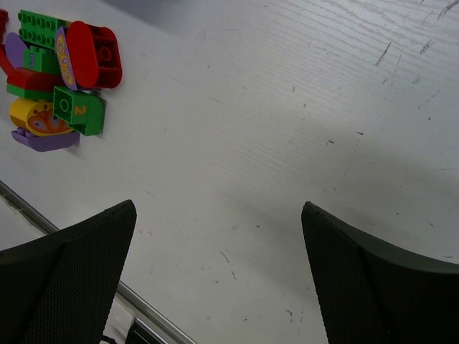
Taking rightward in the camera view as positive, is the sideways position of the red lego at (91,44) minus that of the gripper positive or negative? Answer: Negative.
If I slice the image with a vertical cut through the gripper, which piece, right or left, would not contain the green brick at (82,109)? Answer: Right.
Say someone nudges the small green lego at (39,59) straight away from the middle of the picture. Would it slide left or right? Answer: Left.
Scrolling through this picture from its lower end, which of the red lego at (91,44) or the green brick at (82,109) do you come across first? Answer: The green brick.
